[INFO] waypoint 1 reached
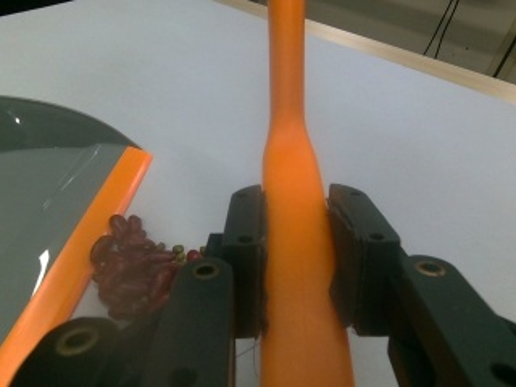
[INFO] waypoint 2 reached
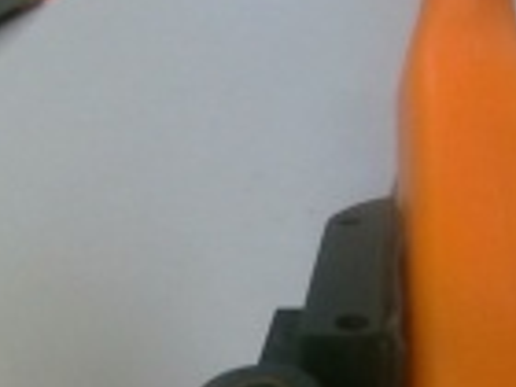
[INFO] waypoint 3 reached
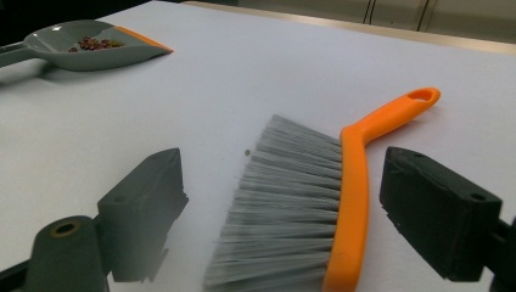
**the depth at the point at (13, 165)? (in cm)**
Depth: 21.5 cm.

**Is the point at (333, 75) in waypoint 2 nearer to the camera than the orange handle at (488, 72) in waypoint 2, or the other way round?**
The orange handle at (488, 72) in waypoint 2, I think.

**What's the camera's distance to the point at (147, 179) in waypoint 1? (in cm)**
It's 21.8 cm away.

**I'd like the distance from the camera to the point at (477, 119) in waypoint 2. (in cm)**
Looks like 11.3 cm.

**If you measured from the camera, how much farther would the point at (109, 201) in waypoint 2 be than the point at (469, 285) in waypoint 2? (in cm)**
The gap is 14.7 cm.

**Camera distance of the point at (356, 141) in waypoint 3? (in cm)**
Depth: 18.8 cm.

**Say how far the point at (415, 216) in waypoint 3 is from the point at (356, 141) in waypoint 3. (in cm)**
Best guess: 11.7 cm.

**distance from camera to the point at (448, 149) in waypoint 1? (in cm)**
It's about 25.8 cm away.

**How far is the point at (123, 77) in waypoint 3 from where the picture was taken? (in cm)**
I'd estimate 32.3 cm.

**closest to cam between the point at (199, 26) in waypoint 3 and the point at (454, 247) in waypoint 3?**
Closer: the point at (454, 247) in waypoint 3

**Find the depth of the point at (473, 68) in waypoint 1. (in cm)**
Roughly 122.3 cm from the viewpoint.

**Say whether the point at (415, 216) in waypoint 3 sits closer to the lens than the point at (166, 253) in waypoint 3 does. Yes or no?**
yes

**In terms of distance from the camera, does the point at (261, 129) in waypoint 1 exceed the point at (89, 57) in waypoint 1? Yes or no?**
no

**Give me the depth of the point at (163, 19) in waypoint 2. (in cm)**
About 29.9 cm.

